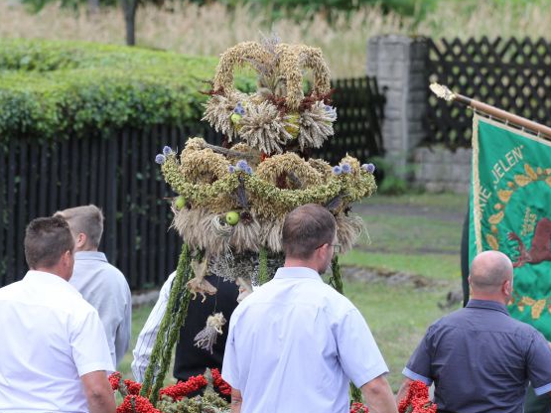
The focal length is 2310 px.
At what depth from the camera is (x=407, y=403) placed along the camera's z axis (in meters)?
10.4

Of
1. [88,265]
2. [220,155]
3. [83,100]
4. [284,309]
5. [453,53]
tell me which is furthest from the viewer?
[453,53]

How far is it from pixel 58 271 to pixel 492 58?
28.8 m

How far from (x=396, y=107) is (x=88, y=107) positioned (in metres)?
17.8

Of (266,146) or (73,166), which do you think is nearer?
(266,146)

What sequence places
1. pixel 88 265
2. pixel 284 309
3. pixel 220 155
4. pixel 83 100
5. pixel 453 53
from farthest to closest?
pixel 453 53 > pixel 83 100 > pixel 88 265 > pixel 220 155 > pixel 284 309

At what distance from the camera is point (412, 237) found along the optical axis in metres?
30.6

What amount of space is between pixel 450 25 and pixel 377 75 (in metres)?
6.46

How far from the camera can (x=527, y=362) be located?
10534 mm

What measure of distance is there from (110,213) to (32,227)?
12774 millimetres

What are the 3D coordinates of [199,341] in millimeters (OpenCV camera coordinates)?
(-357, 628, 10807)

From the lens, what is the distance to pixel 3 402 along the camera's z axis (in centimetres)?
971

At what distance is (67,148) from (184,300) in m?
11.1

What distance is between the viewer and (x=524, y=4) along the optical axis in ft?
171

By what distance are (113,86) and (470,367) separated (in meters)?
12.1

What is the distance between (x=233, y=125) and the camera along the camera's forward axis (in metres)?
10.7

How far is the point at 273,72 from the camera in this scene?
1082cm

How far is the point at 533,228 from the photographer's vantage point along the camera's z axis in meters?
14.9

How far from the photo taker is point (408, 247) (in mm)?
29367

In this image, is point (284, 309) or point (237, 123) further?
point (237, 123)

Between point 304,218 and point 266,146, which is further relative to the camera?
point 266,146

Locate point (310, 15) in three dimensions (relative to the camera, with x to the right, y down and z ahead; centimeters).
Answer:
(78, -431, 5215)

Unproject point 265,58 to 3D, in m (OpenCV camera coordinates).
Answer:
(-0.05, -0.69, 10.77)
